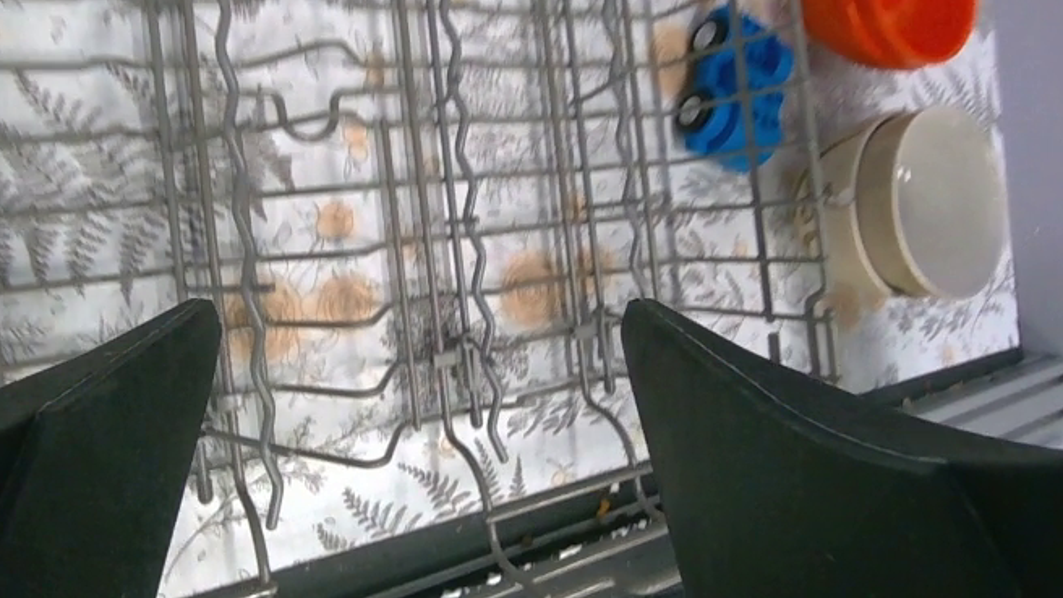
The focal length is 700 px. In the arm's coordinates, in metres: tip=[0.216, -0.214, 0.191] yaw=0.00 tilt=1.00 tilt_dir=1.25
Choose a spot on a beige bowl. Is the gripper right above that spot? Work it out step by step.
Beige bowl: at (929, 182)
Where the gripper would land: (247, 279)
Offset right in the picture ≈ 0.363 m
Offset up in the picture ≈ 0.054 m
Picture right, in the arm's axes = (cos(yaw), sin(yaw)) = (cos(0.00), sin(0.00)) = (1.000, 0.000)
Picture up, in the arm's axes = (-sin(yaw), cos(yaw)) = (0.000, 1.000)
Move = offset right × picture right + offset up × picture up = 0.363 × (1.000, 0.000) + 0.054 × (0.000, 1.000) = (0.363, 0.054) m
New position = tip + move = (0.216, -0.214) + (0.363, 0.054) = (0.579, -0.160) m
Length of the move = √(0.363² + 0.054²) = 0.367 m
Lined up (within 0.02 m)? 0.367 ≥ 0.02, so no
